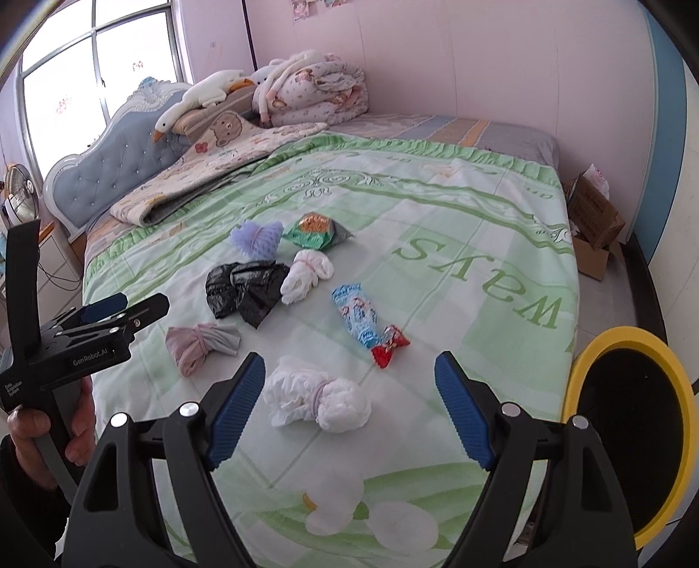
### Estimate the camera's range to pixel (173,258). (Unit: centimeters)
42.3 cm

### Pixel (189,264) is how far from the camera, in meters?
0.396 m

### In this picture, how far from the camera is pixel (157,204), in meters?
0.597 m

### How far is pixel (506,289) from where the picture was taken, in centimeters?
27.0 cm

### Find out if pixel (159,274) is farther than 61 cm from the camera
No

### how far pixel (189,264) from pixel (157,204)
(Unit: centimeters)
39.6 cm

